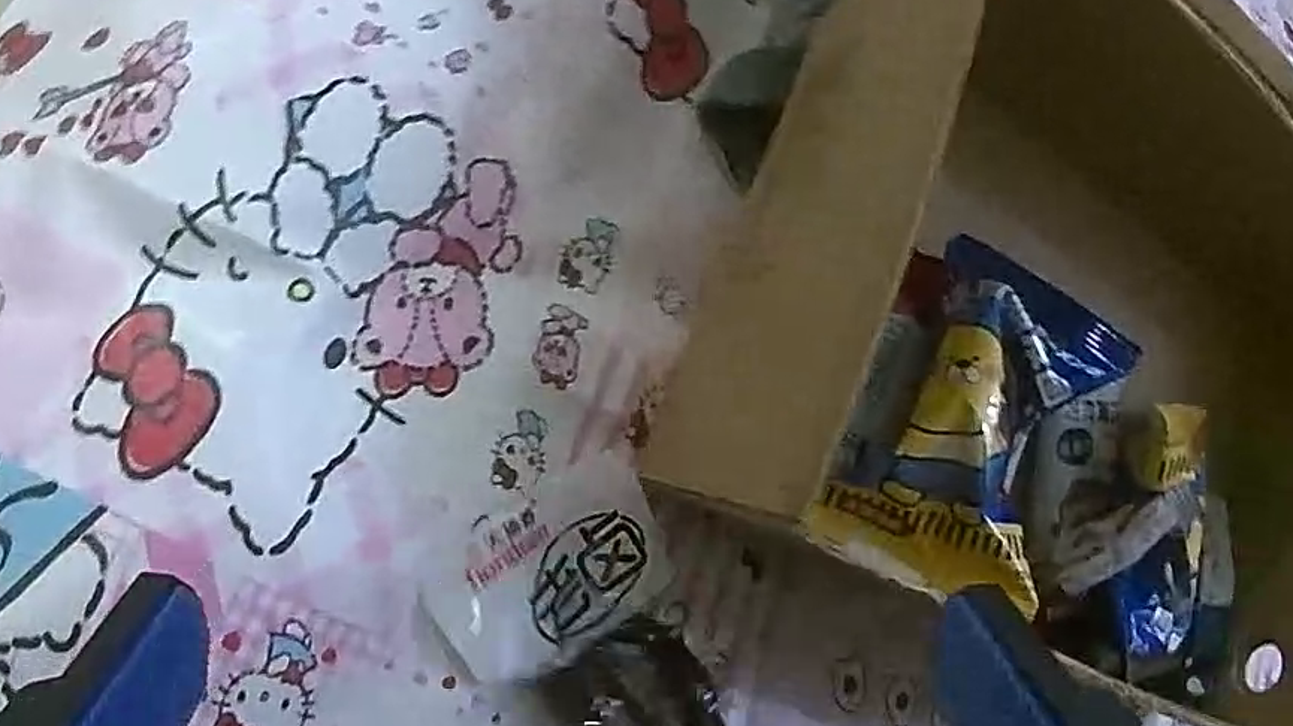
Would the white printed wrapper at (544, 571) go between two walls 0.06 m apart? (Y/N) Y
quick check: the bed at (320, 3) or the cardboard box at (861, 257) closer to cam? the cardboard box
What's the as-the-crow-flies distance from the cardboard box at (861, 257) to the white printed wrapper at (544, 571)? around 0.115 m
